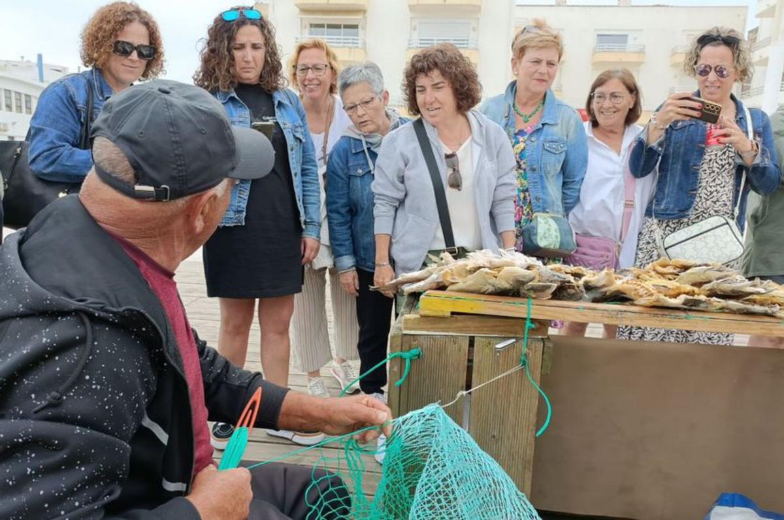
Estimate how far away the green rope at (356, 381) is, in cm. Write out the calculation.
Opposite edges: (351, 393), (416, 348)
Physical span ≈ 20.3 cm
Span in the image = √((416 - 351)² + (393 - 348)²) = 79 px
Focal length ≈ 620 px
Depth = focal length × physical span / span in the image = 620 × 20.3 / 79 = 159.3 cm
